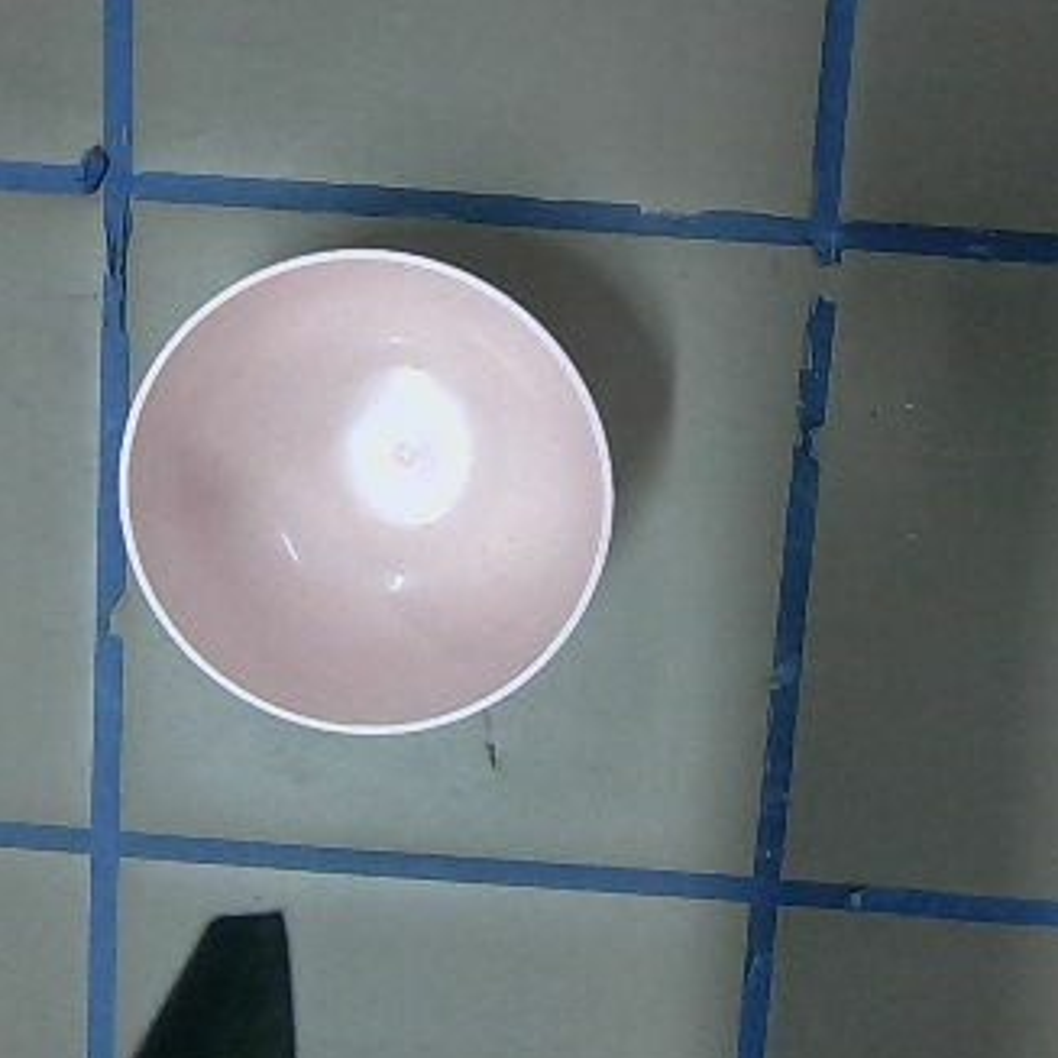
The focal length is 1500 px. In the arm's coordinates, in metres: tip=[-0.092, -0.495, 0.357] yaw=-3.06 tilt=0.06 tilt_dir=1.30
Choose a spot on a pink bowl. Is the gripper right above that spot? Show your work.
Pink bowl: pixel (363, 451)
Going straight down, the gripper lands at: (677, 409)
Offset right in the image ≈ -0.108 m
Offset up in the image ≈ -0.013 m
Image right, in the arm's axes = (cos(yaw), sin(yaw)) = (cos(-3.06), sin(-3.06)) = (-0.997, -0.082)
Image up, in the arm's axes = (-sin(yaw), cos(yaw)) = (0.082, -0.997)
Move = offset right * image right + offset up * image up = -0.108 * (-0.997, -0.082) + (-0.013) * (0.082, -0.997) = (0.107, 0.022) m
Goal = tip + move = (-0.092, -0.495) + (0.107, 0.022) = (0.015, -0.473) m
Distance to move = sqrt(0.107^2 + 0.022^2) = 0.109 m
Lined up (within 0.02 m)? 0.109 >= 0.02, so no
